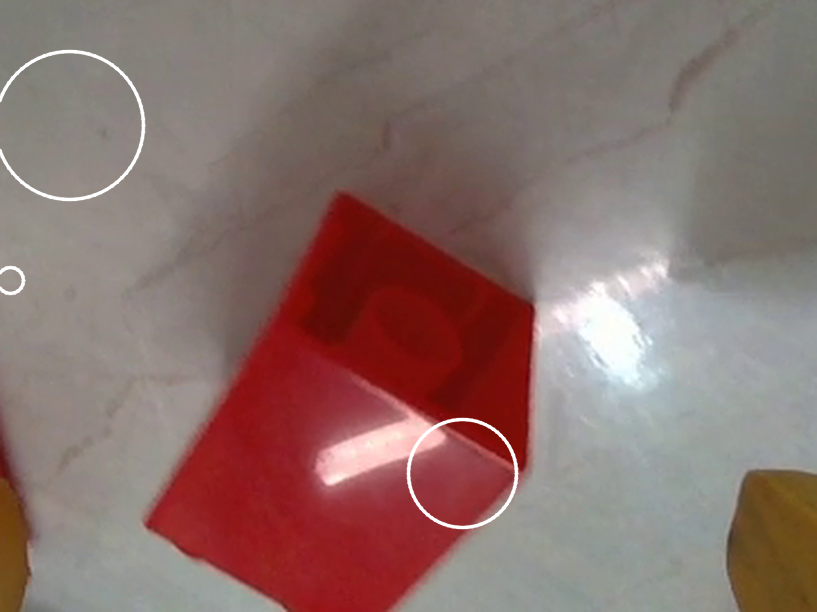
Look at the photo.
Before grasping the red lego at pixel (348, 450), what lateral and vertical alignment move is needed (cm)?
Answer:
left: 0.3, then up: 0.3
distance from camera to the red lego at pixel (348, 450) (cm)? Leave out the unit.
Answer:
9.8
